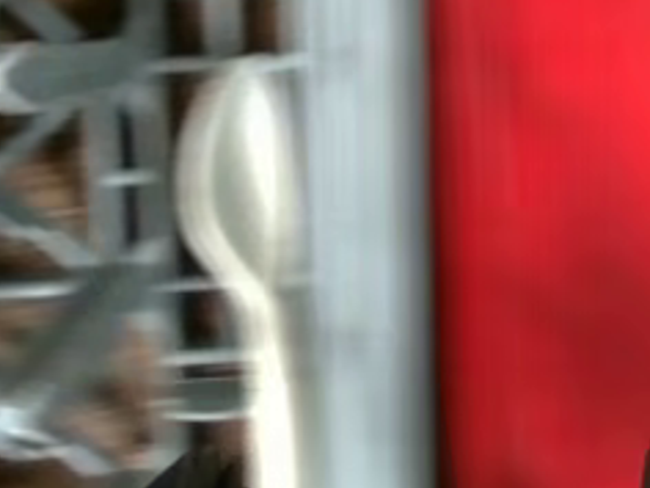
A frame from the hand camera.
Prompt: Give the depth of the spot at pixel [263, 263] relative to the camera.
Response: The spot at pixel [263, 263] sits about 22.4 centimetres away.

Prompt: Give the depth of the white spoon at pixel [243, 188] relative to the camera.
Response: The white spoon at pixel [243, 188] sits about 22.2 centimetres away.

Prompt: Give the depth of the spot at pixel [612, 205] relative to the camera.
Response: The spot at pixel [612, 205] sits about 23.3 centimetres away.

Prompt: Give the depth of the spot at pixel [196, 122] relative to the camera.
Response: The spot at pixel [196, 122] sits about 22.2 centimetres away.

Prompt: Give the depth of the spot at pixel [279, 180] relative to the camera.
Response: The spot at pixel [279, 180] sits about 22.2 centimetres away.

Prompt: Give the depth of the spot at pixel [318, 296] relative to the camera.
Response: The spot at pixel [318, 296] sits about 22.4 centimetres away.

